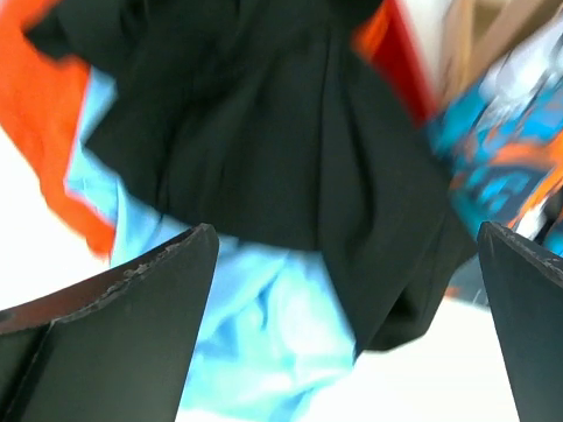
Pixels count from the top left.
Question: hey, quick one: which side does the orange shorts at [21, 95] need to scoot toward to be centred horizontally in the picture?
Answer: right

Question: For reaching the light blue shorts at [267, 352], does the black shorts at [255, 119] go up or down in the picture?
Answer: down

Question: one word, left or right: which side of the orange shorts at [21, 95] is the black shorts at [255, 119] on in the picture?
Answer: right

Question: To bring the orange shorts at [21, 95] to the light blue shorts at [267, 352], is the motion to the right or to the left in the image?
Answer: right

Question: If you start at the orange shorts at [21, 95] and move toward the light blue shorts at [267, 352] in the picture, do you go down or up?
Answer: down

